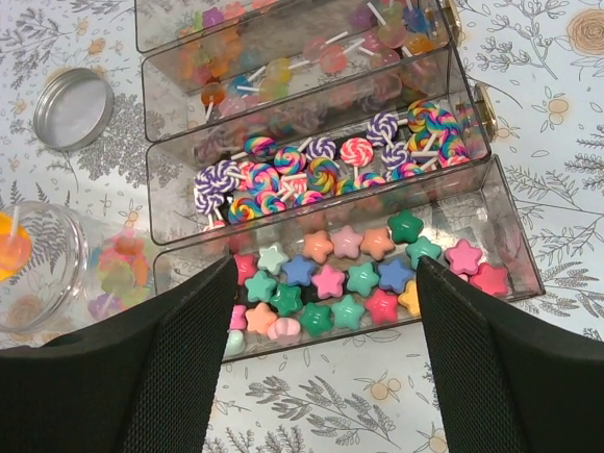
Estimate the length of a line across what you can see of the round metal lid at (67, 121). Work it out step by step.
True size ≈ 8.7 cm
Opposite edges: (54, 148), (92, 71)
Size in the image = √((92 - 54)² + (148 - 71)²) = 86 px
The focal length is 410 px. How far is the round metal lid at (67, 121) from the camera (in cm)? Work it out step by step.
Depth = focal length × true size / size in the image = 410 × 8.7 / 86 = 41.5 cm
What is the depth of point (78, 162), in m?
0.39
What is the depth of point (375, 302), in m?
0.28
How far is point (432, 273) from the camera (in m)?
0.13
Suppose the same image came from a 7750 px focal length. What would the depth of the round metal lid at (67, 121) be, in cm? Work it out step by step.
Depth = focal length × true size / size in the image = 7750 × 8.7 / 86 = 784.0 cm
